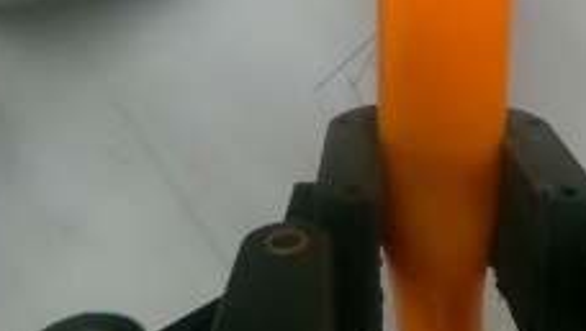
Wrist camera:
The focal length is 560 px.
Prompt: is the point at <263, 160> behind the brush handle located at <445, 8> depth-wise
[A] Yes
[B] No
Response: [A]

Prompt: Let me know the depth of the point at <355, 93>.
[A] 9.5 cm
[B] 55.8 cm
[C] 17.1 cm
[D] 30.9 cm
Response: [C]

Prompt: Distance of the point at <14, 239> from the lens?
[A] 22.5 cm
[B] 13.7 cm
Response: [A]

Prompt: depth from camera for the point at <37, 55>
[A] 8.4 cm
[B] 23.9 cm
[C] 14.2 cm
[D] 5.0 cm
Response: [B]

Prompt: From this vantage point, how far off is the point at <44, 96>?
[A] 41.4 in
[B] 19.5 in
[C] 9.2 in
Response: [C]

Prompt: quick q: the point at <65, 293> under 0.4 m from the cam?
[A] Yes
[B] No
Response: [A]

